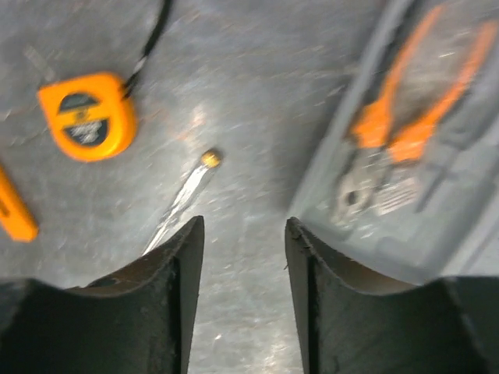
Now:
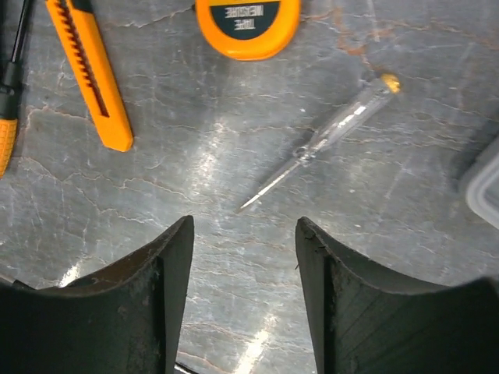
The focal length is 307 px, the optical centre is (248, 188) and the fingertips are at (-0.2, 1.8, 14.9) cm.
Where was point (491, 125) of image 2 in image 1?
[296, 173]
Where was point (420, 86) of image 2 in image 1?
[238, 155]
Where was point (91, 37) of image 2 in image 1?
out of view
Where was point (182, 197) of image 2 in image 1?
[88, 267]
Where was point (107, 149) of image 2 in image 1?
[18, 240]
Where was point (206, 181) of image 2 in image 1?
[102, 251]
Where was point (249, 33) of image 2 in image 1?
[94, 143]
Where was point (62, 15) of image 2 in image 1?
out of view
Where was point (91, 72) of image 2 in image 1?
out of view
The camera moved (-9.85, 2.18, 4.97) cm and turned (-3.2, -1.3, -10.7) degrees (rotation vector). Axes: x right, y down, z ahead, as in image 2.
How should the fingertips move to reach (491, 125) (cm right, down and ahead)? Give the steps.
Same point in image 1: (296, 173)
Lens distortion: small
Corrected for the turn = (296, 173) rotated by (3.2, 1.3, 10.7) degrees = (307, 166)
Shift in x = 307 - 491 = -184 px
Pixels from centre = 307 - 248 = 59 px
Depth = (focal length * move right - pixels from centre * move ahead) / shift = (307 * (-9.85) - 59 * 4.97) / (-184) = (-3023.95 - 293.23) / (-184) = -3317.18 / (-184) = 18.0 cm
Right of the camera ~ 14.5 cm
Down from the camera ~ -3.8 cm
Offset = (right, down, depth) - fingertips = (14.5, -3.8, 18.0) - (-0.2, 1.8, 14.9) = (14.7, -5.6, 3.1) cm
Is that point where the fingertips would close? no
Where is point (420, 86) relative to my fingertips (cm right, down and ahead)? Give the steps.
Same point in image 1: (238, 155)
Lens distortion: small
Corrected for the turn = (238, 155) rotated by (3.2, 1.3, 10.7) degrees = (253, 137)
Shift in x = 253 - 420 = -167 px
Pixels from centre = 253 - 248 = 5 px
Depth = (focal length * move right - pixels from centre * move ahead) / shift = (307 * (-9.85) - 5 * 4.97) / (-167) = (-3023.95 - 24.85) / (-167) = -3048.8 / (-167) = 18.3 cm
Right of the camera ~ 10.5 cm
Down from the camera ~ -6.1 cm
Offset = (right, down, depth) - fingertips = (10.5, -6.1, 18.3) - (-0.2, 1.8, 14.9) = (10.7, -7.9, 3.4) cm
Is that point where the fingertips would close? no
